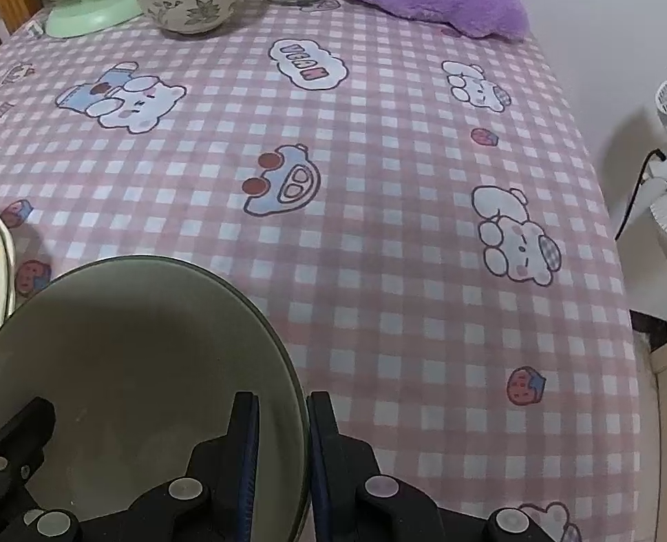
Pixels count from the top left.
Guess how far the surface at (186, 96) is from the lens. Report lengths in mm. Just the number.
314
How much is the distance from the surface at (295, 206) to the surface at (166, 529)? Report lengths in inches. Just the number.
8.6
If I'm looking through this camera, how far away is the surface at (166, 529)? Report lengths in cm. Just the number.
5.8
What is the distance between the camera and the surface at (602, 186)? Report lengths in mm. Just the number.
682
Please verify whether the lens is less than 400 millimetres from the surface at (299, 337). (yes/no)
yes
